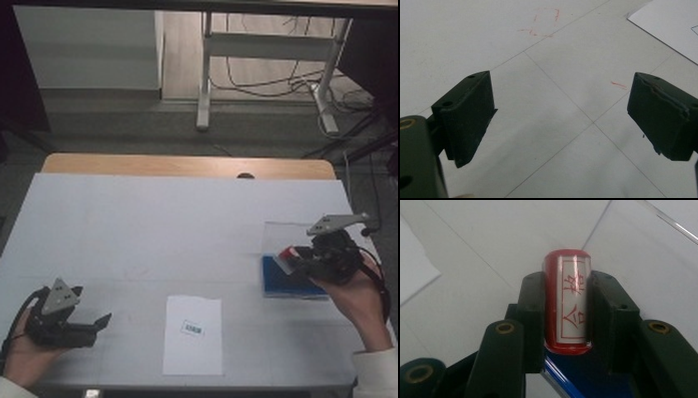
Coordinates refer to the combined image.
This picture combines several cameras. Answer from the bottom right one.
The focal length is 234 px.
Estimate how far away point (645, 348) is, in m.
0.065
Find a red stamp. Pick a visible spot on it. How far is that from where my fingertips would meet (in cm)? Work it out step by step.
Where the fingertips would meet: pixel (564, 291), depth: about 11.2 cm
Red stamp: pixel (568, 303), depth: about 9.5 cm
Ahead = object depth - fingertip depth = 9.5 - 11.2 = -1.7 cm
Right of the fingertips: about 0.0 cm
Down from the fingertips: about 0.4 cm
Total distance = sqrt(ahead^2 + right^2 + down^2) = sqrt((-1.7)^2 + 0.0^2 + 0.4^2) = 1.7 cm
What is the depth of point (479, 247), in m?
0.244
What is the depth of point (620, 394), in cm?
17.8
